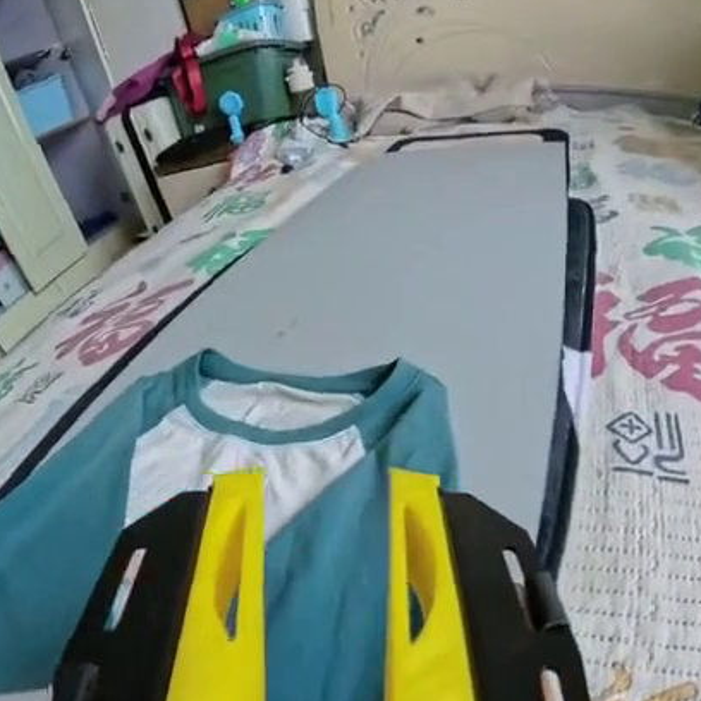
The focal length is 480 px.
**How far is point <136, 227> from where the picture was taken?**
about 3.91 m

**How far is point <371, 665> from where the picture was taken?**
about 0.29 m

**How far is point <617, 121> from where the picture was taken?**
about 1.73 m

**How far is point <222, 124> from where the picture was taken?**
about 2.62 m

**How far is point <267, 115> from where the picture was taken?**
about 2.51 m

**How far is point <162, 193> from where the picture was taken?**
about 2.66 m

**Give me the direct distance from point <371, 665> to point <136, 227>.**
about 4.24 m

